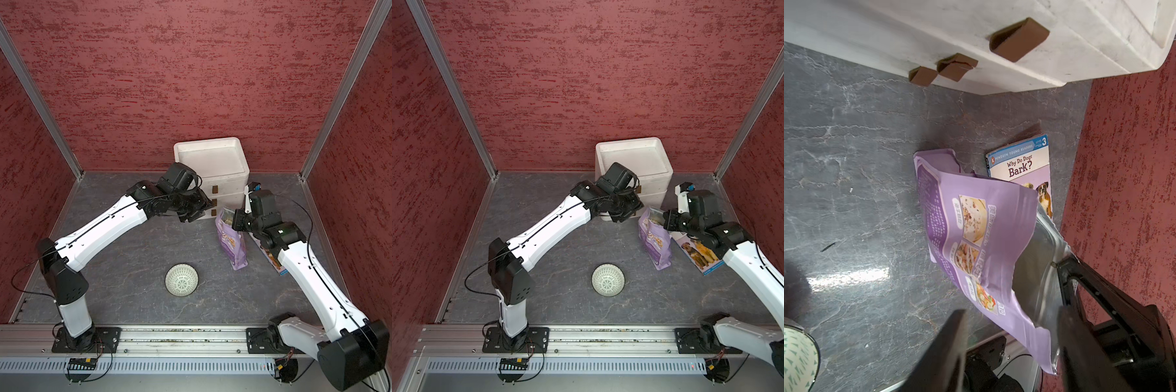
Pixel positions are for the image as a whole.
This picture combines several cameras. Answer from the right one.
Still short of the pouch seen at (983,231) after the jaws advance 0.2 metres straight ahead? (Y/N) N
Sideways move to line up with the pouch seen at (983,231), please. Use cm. 2.5 centimetres left
